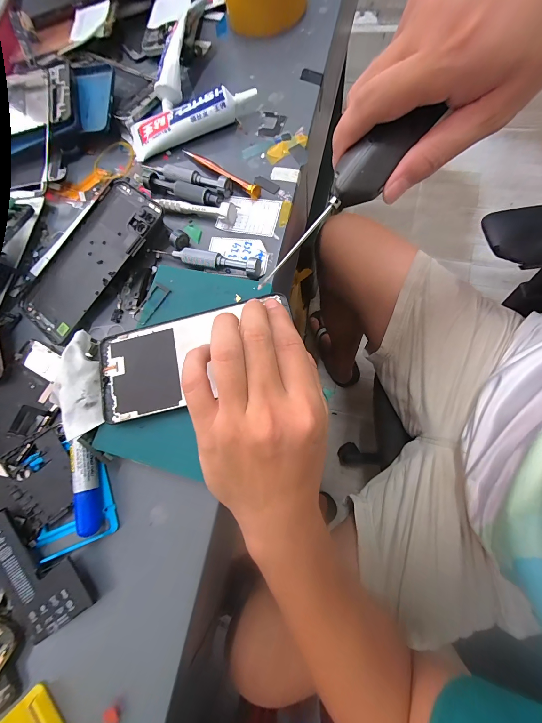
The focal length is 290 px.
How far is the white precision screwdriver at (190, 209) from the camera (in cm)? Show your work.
Edge pixels: (154, 199), (236, 216)
Physical span parallel to the image plane: about 8.1 cm
Span in the image = sqrt((236 - 154)^2 + (216 - 199)^2) = 84 px
Distance = focal length * physical span / span in the image = 290 * 8.1 / 84 = 28.0 cm
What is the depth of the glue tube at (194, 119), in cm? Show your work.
Edge pixels: (132, 146), (257, 90)
Physical span parallel to the image plane: about 14.5 cm
Span in the image = sqrt((257 - 132)^2 + (146 - 90)^2) = 137 px
Distance = focal length * physical span / span in the image = 290 * 14.5 / 137 = 30.7 cm
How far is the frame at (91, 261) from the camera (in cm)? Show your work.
Edge pixels: (144, 194), (37, 327)
Physical span parallel to the image plane: about 16.7 cm
Span in the image = sqrt((144 - 37)^2 + (327 - 194)^2) = 171 px
Distance = focal length * physical span / span in the image = 290 * 16.7 / 171 = 28.3 cm
